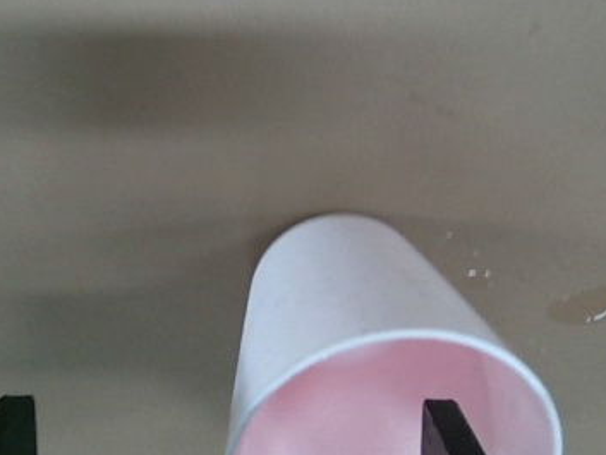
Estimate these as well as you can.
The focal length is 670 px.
The arm brings its fingertips to the cup by translating the gripper 2.8 cm right, 3.0 cm up and 2.7 cm back.
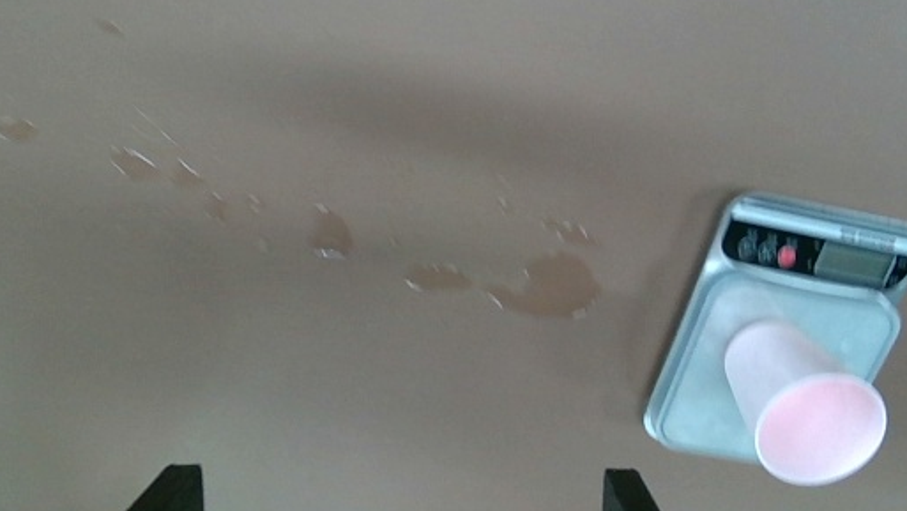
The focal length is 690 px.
The arm brings its fingertips to the scale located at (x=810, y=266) by translating the gripper 25.8 cm right, 0.7 cm up and 30.7 cm forward.
